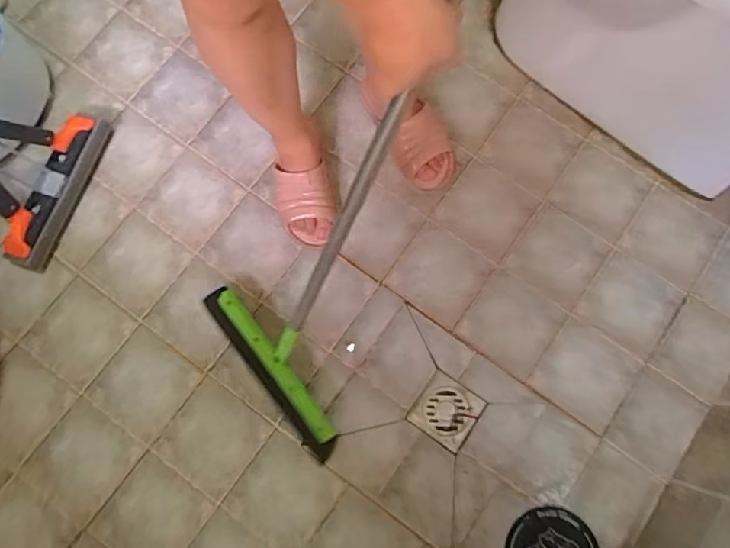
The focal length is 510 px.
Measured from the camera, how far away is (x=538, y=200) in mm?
920

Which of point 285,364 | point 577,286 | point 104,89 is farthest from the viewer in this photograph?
point 104,89

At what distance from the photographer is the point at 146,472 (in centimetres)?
83.3

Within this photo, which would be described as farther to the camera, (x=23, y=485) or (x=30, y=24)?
(x=30, y=24)

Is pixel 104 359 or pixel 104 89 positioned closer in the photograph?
pixel 104 359

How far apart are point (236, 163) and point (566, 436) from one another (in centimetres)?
74.4

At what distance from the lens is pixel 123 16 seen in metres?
1.03

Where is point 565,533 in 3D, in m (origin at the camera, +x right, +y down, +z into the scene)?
(0.317, 0.409, 0.797)

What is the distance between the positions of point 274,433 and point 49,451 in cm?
36.7

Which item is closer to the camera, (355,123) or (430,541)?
(430,541)

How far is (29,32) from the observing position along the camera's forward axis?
3.416 ft

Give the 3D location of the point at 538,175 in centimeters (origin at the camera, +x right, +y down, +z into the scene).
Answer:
(32.1, -18.1, 93.0)

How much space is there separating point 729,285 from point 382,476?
0.67 metres

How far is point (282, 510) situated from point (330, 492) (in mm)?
79

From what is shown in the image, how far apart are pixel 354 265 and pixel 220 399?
1.041ft

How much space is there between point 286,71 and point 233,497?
0.65 m

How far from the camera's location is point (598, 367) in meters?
0.84

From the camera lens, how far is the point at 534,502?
81.0 centimetres

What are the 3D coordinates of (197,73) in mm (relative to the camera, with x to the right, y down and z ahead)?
(-322, -386, 989)

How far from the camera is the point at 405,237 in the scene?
900mm

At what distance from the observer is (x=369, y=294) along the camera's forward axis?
888mm

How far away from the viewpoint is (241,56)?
59.9 cm

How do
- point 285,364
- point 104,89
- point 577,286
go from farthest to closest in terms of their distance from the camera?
1. point 104,89
2. point 577,286
3. point 285,364
